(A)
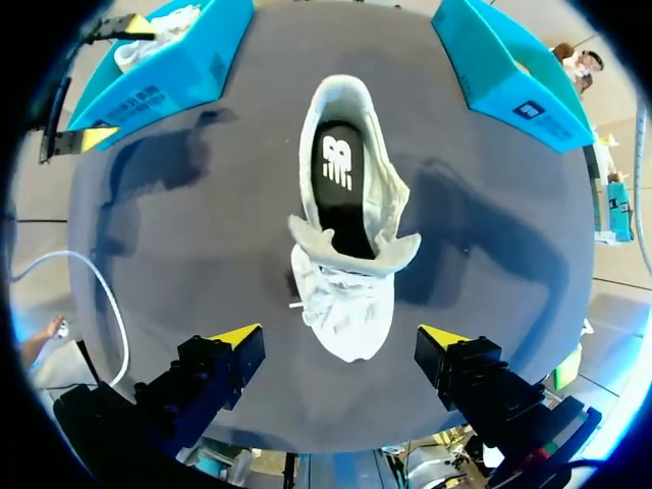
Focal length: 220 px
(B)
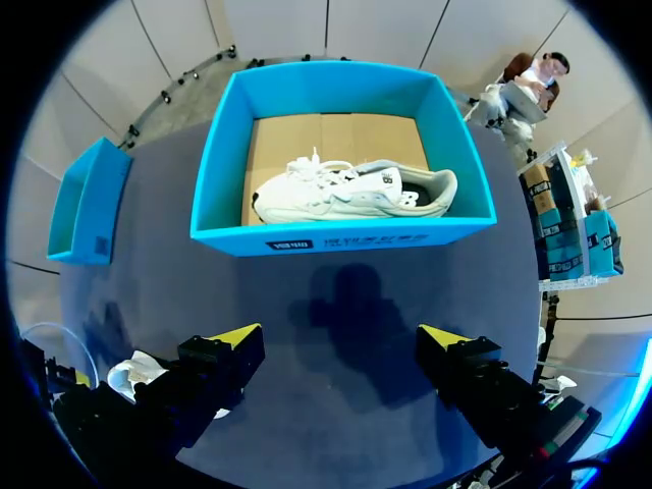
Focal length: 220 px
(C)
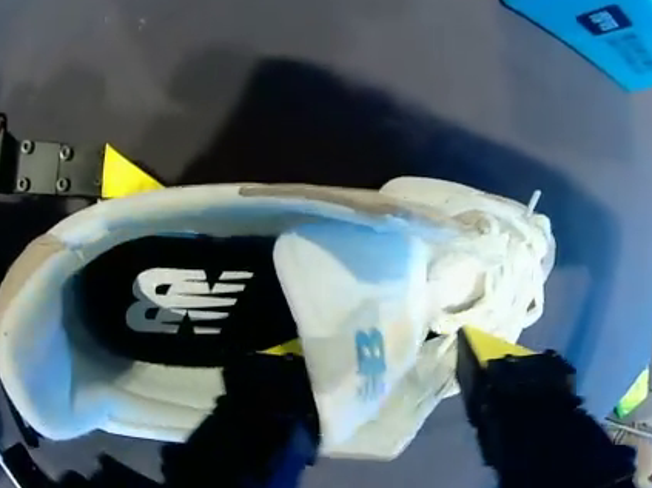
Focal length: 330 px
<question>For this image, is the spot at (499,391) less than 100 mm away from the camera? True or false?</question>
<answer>true</answer>
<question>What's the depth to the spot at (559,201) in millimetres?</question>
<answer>about 261 mm</answer>
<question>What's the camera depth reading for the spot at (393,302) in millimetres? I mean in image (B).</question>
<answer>about 337 mm</answer>
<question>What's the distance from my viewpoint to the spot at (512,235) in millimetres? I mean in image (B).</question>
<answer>about 381 mm</answer>
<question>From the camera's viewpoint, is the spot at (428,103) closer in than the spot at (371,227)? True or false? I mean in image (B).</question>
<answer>false</answer>
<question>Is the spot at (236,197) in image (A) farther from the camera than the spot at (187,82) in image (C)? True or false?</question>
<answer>true</answer>
